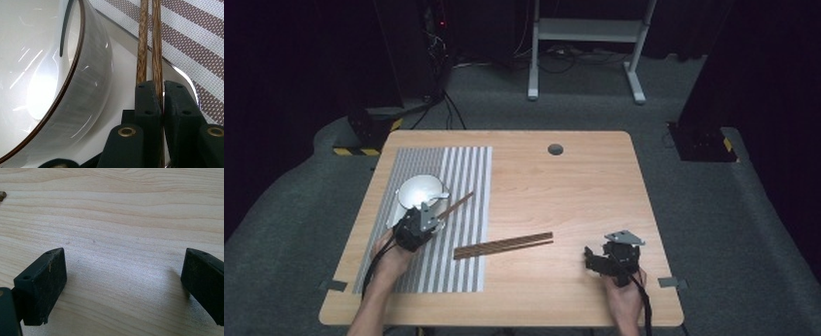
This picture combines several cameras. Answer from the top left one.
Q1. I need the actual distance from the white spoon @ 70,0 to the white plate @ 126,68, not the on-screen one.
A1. 3 inches

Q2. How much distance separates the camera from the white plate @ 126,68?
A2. 6 inches

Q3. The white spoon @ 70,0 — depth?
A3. 4 inches

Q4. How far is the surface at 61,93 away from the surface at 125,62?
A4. 3 inches

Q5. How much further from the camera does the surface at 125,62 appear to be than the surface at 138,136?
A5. 4 inches

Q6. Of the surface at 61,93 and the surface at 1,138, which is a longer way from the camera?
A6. the surface at 1,138

